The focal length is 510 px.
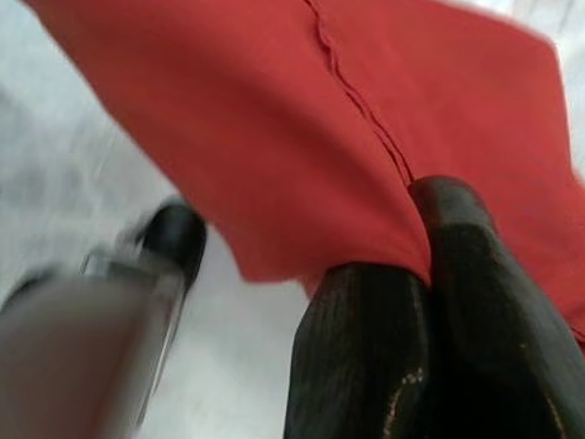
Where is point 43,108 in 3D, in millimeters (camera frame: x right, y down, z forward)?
(-282, -127, 590)

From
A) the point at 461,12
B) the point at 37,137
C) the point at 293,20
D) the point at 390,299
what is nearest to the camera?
the point at 390,299

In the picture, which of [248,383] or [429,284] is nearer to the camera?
[429,284]

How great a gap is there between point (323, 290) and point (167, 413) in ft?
2.153

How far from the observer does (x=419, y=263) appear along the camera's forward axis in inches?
2.57

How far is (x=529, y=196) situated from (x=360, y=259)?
0.246 feet

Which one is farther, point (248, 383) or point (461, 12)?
point (248, 383)

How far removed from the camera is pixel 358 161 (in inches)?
2.67

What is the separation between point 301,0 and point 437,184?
5.2cm

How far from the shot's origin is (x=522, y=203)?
4.74 inches

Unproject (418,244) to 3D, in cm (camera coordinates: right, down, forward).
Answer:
(1.7, 0.3, 6.6)

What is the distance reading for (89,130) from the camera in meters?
0.598

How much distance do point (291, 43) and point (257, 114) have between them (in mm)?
17

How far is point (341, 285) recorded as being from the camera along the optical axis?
0.061m

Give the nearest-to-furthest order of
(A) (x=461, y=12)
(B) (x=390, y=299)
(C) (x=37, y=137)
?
(B) (x=390, y=299)
(A) (x=461, y=12)
(C) (x=37, y=137)

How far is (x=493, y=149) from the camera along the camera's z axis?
130 mm

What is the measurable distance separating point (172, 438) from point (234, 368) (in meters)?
0.116

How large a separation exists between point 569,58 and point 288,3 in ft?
2.175

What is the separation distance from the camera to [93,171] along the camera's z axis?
0.605 metres

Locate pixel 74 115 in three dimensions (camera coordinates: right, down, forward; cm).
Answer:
(-25.0, -12.0, 59.6)

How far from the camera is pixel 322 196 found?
0.068 metres

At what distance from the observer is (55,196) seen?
23.80 inches
